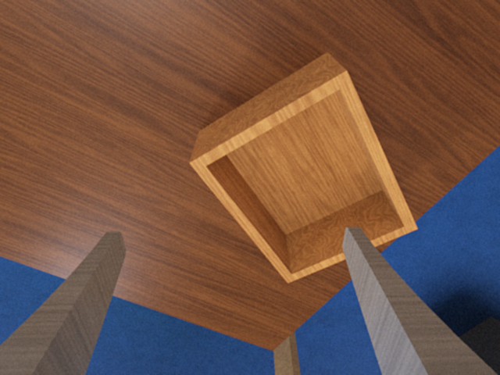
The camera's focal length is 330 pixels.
Input: whats the distance gripper tips -> the tray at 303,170
Tell me briefly.
Output: Close to 12.5 cm.
Input: Looking at this frame, how far are the fingertips from the surface at 441,108? Answer in a sentence.
Output: The fingertips are 17.9 cm from the surface at 441,108.
Input: How far in front of the tool tip does the surface at 108,168 sit along the gripper's pointing direction, ignoring sideways offset? Answer in a sentence.
Output: I'd say 11.7 cm.
Input: how much to nudge the hand left or right for the surface at 108,168
Tell me briefly.
Output: Something like 9.6 cm left.
Input: With a tolerance of 5 cm, is the gripper pointed at the surface at 292,130? (Y/N)
Output: Y.
Input: How much does the wrist need to advance for the fingertips to be even with the surface at 292,130? Tell me briefly.
Output: Around 11.1 cm to go.
